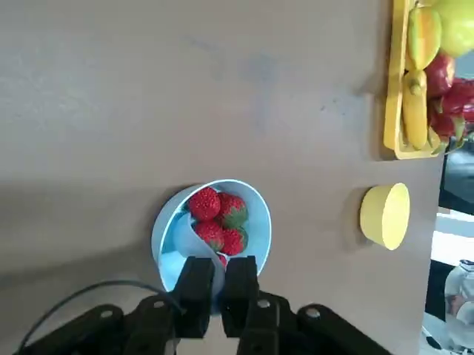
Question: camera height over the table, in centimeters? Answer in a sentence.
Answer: The camera is 24.4 cm above the table.

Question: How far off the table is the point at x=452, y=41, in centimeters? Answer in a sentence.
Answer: The point at x=452, y=41 is 7.4 cm above the table.

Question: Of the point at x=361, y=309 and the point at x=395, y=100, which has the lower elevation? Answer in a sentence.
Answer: The one that's lower is the point at x=361, y=309.

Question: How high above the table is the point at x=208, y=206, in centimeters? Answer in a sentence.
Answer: Measured up from the table, the point at x=208, y=206 is at 3.4 cm.

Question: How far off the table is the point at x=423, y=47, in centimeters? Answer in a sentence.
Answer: Relative to the table, the height of the point at x=423, y=47 is 5.2 cm.

